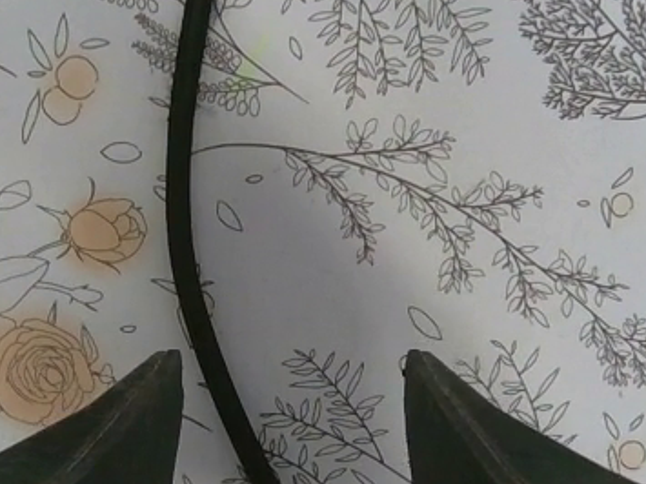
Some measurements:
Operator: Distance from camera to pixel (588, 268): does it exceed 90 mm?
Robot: Yes
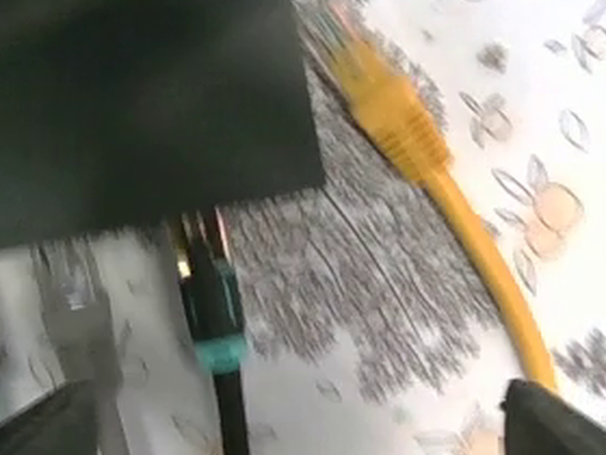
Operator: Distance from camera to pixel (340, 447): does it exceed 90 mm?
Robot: Yes
